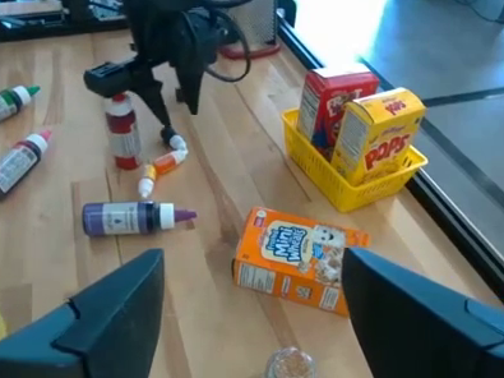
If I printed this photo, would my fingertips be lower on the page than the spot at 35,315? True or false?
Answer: False
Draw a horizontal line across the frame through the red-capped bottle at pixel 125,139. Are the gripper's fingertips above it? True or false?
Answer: False
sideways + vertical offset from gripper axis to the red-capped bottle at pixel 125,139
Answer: Left: 0.129 meters, then down: 0.055 meters
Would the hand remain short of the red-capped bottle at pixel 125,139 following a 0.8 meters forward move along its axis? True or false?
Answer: False
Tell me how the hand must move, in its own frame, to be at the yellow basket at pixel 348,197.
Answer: Right: 0.129 meters, then down: 0.107 meters, then forward: 0.338 meters
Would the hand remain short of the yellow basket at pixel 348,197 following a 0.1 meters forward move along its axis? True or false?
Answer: True
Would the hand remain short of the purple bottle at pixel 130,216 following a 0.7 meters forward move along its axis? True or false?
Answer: False
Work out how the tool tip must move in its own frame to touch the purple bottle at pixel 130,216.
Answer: Left: 0.108 meters, then down: 0.116 meters, then forward: 0.306 meters
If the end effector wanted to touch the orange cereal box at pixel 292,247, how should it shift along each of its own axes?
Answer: Right: 0.056 meters, then down: 0.130 meters, then forward: 0.262 meters
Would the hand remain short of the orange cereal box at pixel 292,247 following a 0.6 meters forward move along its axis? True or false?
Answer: False
